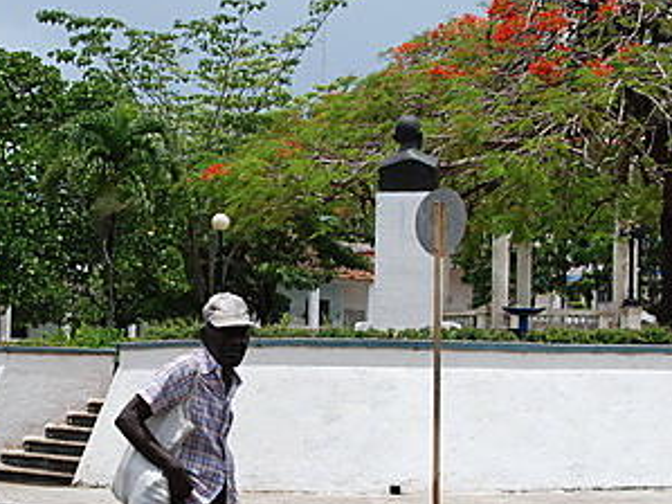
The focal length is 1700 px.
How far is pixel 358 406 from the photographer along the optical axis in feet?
58.5

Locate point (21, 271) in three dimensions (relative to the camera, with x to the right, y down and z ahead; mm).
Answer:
(-6986, 411, 37460)

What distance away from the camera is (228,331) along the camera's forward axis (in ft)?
22.4

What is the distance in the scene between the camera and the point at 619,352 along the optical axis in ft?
61.7

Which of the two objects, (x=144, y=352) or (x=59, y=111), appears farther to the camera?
(x=59, y=111)

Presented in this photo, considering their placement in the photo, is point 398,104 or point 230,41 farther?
point 230,41

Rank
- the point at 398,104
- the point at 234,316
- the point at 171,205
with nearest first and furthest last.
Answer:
the point at 234,316, the point at 398,104, the point at 171,205

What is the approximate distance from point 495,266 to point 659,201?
1129 cm

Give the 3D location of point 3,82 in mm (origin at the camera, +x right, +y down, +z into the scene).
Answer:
(-8059, -4134, 41005)

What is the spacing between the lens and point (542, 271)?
61825mm

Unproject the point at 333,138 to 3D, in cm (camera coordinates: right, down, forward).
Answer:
(-5, -169, 2572)

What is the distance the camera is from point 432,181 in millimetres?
20658

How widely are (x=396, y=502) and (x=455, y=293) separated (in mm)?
49929

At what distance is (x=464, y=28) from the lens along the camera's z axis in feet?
84.5

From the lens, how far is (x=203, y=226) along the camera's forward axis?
4129cm

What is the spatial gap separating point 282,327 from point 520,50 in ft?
22.6

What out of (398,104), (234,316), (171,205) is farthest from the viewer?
(171,205)

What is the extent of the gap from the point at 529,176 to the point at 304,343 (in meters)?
5.60

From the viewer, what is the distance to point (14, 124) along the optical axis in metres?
40.9

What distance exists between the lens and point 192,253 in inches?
1627

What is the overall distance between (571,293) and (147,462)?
5708 centimetres

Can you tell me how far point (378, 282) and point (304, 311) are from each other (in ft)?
140

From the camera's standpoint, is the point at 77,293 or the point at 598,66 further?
the point at 77,293
